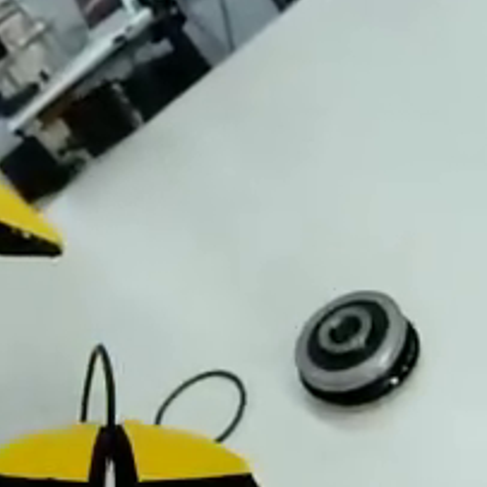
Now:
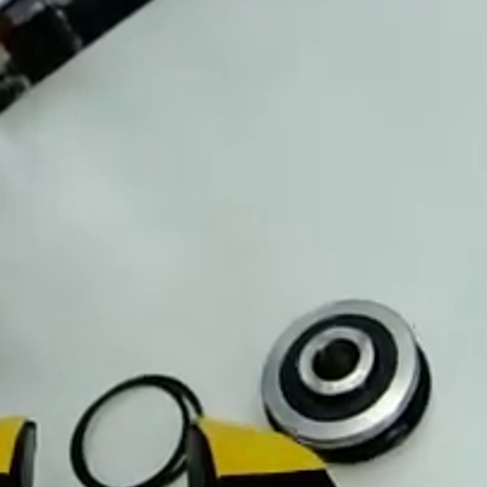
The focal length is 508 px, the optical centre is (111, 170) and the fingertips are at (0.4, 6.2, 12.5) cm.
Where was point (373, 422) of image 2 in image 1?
[371, 369]
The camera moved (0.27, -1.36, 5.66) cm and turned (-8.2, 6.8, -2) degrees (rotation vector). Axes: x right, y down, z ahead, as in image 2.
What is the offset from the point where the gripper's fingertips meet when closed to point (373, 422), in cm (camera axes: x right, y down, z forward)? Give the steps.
Same point in image 1: (371, 369)
Lens distortion: noticeable, but triangulation still works here
Without the rotation = (371, 369) rotated by (8.2, -6.8, 2) degrees = (285, 289)
Parallax in y = 289 - 422 = -133 px
Pixels from centre = 289 - 170 = 119 px
Depth = (focal length * move down - pixels from centre * move ahead) / parallax = (508 * (-1.36) - 119 * 5.66) / (-133) = (-690.88 - 673.54) / (-133) = -1364.42 / (-133) = 10.3 cm
Right of the camera ~ 6.6 cm
Down from the camera ~ 6.3 cm
Offset = (right, down, depth) - fingertips = (6.6, 6.3, 10.3) - (0.4, 6.2, 12.5) = (6.2, 0.1, -2.2) cm
Between the fingers? no
